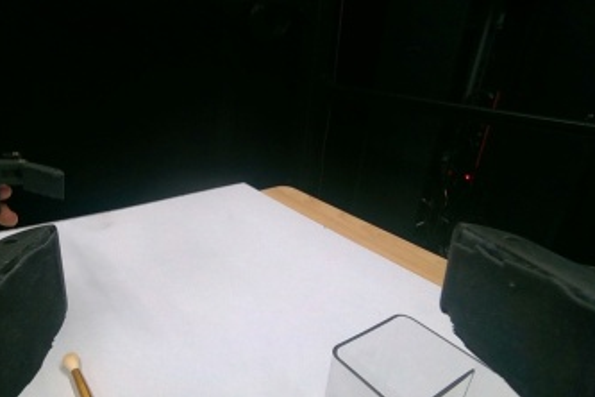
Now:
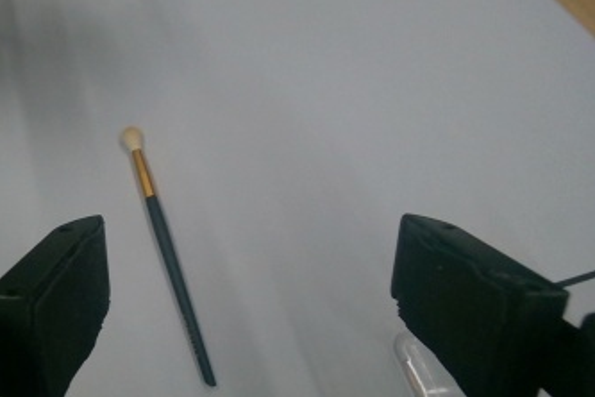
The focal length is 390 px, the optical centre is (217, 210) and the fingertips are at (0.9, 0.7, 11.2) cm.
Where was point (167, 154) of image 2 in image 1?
[100, 369]
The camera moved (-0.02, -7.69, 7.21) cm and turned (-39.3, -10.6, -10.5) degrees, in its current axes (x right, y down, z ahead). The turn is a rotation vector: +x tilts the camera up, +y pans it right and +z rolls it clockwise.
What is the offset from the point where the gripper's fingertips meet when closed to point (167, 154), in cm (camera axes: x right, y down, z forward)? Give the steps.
Match in image 1: (100, 369)
Lens distortion: small
Corrected for the turn = (100, 369) rotated by (39.3, 10.6, 10.5) degrees = (178, 73)
Parallax in y = 73 − 154 = -81 px
Pixels from centre = 73 − 210 = -137 px
Depth = (focal length × move down − pixels from centre × move ahead) / parallax = (390 × (-7.69) − (-137) × 7.21) / (-81) = (-2999.1 − (-987.77)) / (-81) = -2011.33 / (-81) = 24.8 cm
Right of the camera = (x − centre x) × depth / focal length = (167 − 217) × 24.8 / 390 = -3.2 cm
Down from the camera = (y − centre y) × depth / focal length = (154 − 210) × 24.8 / 390 = -3.6 cm
From the fingertips = (right, down, depth) − fingertips = (-3.2, -3.6, 24.8) − (0.9, 0.7, 11.2) = (-4.1, -4.3, 13.6) cm
Is that point where the fingertips would close? no
